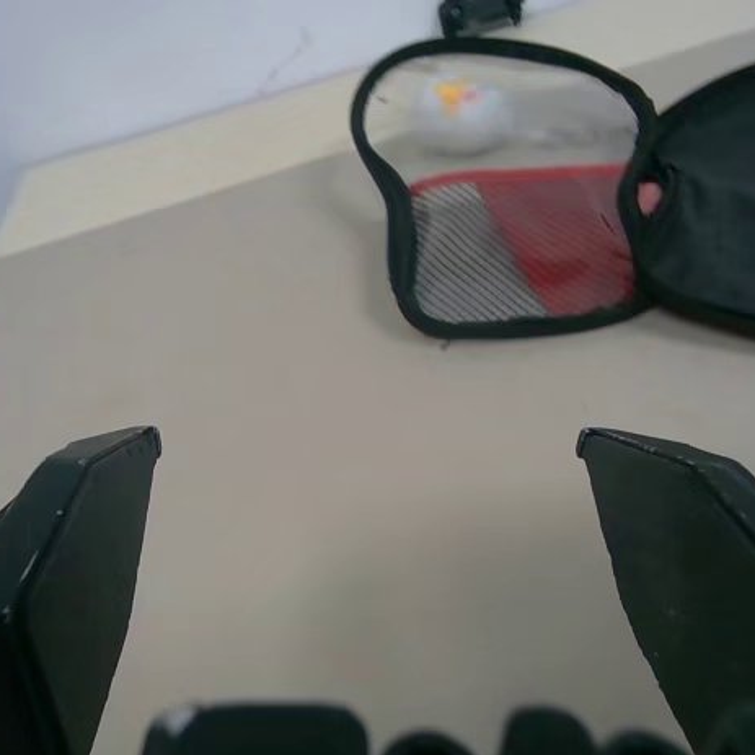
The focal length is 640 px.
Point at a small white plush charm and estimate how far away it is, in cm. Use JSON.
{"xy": [459, 113], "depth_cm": 38.2}
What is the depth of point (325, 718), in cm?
5.2
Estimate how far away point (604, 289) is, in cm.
27.5
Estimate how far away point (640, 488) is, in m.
0.086
